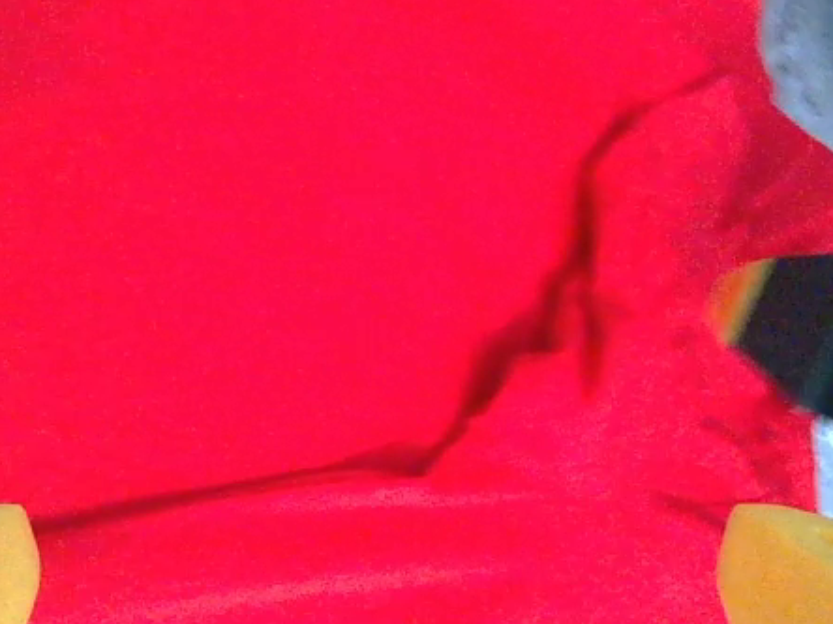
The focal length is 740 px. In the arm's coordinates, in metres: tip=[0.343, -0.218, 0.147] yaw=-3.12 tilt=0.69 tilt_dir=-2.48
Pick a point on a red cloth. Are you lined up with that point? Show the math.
Red cloth: pixel (257, 199)
Where the gripper would land if lowered straight down: (121, 379)
Gap right in the picture ~ 0.039 m
Gap up in the picture ~ 0.049 m
Picture right, in the arm's axes = (cos(yaw), sin(yaw)) = (cos(-3.12), sin(-3.12)) = (-1.000, -0.022)
Picture up, in the arm's axes = (-sin(yaw), cos(yaw)) = (0.022, -1.000)
Move = gap right * picture right + gap up * picture up = 0.039 * (-1.000, -0.022) + 0.049 * (0.022, -1.000) = (-0.038, -0.050) m
Target = tip + move = (0.343, -0.218) + (-0.038, -0.050) = (0.305, -0.268) m
Length of the move = sqrt((-0.038)**2 + (-0.050)**2) = 0.063 m
Lined up (within 0.02 m)? 0.063 >= 0.02, so no
